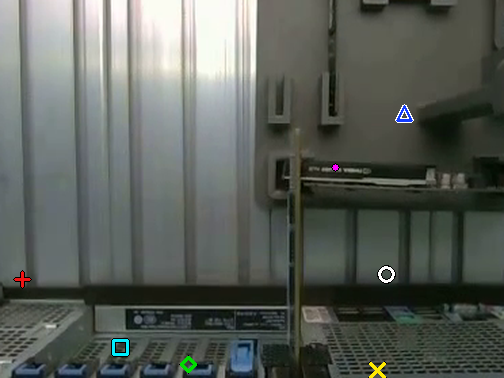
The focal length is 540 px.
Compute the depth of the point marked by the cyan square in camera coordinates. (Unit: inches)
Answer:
It's roughly 14 inches from the lens.
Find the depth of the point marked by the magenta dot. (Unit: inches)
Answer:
Depth: 12 inches.
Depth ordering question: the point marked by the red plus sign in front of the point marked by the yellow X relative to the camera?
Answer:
no
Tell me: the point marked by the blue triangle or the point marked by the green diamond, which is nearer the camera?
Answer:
It looks like the point marked by the green diamond is nearer.
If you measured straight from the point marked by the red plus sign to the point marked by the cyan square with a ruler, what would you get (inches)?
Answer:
Around 4 inches.
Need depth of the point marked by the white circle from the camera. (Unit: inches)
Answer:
15 inches, roughly.
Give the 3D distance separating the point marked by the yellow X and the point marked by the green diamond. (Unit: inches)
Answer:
Roughly 4 inches in a straight line.
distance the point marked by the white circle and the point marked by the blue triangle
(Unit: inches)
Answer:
They're about 5 inches apart.
